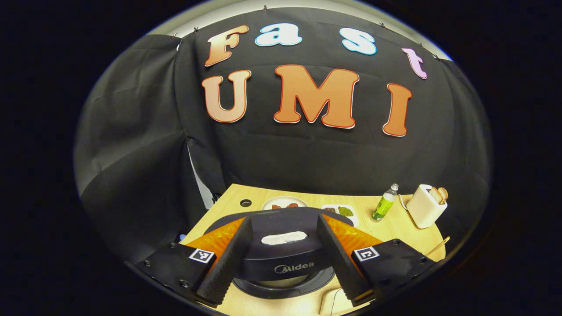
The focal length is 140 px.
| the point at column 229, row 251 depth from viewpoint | 77 mm |
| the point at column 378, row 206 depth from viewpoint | 438 mm |
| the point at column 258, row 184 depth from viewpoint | 852 mm |
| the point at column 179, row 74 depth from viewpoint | 566 mm |
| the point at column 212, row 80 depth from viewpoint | 579 mm |
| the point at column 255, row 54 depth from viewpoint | 476 mm |
